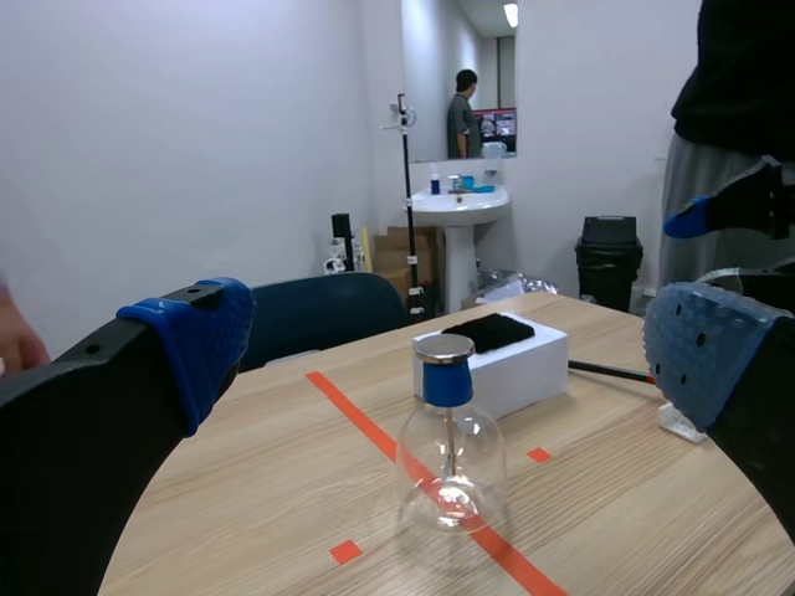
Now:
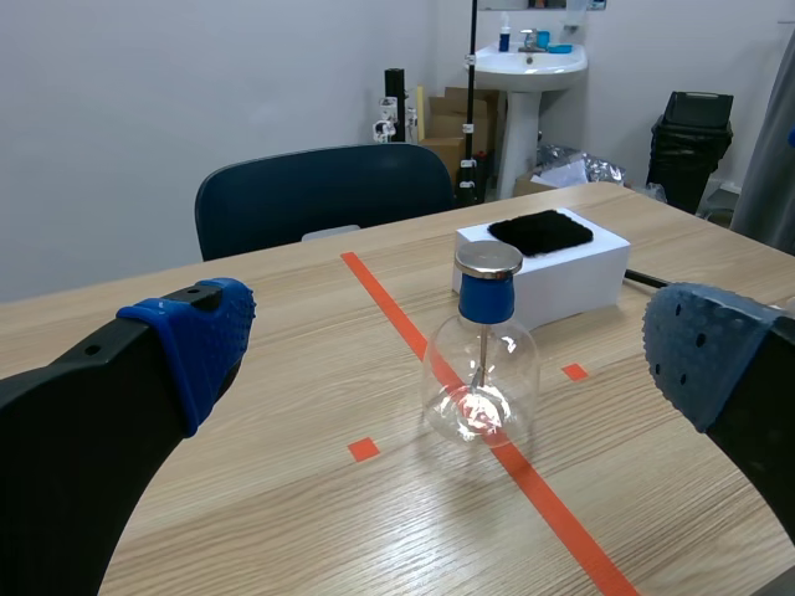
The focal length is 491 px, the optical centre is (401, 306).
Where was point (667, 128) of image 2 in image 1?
[587, 246]
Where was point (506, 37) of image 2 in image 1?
[436, 183]
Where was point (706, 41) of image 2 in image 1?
[603, 176]
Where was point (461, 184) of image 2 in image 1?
[411, 310]
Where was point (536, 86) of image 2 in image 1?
[468, 220]
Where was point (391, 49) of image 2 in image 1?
[335, 200]
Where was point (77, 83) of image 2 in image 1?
[41, 243]
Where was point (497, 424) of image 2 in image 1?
[473, 510]
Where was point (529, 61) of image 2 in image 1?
[459, 200]
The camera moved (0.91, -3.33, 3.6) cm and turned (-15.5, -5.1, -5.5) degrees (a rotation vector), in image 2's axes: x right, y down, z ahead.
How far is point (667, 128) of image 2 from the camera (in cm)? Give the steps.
Match in image 1: (587, 246)
Lens distortion: small
Corrected for the turn = (587, 246) rotated by (15.5, 5.1, 5.5) degrees = (667, 121)
Disparity in y = 121 - 128 = -7 px, too small to triangulate
Estimated depth: about 223.6 cm
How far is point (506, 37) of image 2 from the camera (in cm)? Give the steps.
Match in image 1: (436, 183)
Lens distortion: small
Corrected for the turn = (436, 183) rotated by (15.5, 5.1, 5.5) degrees = (507, 32)
Disparity in y = 32 - 37 = -5 px, too small to triangulate
Estimated depth: about 240.5 cm
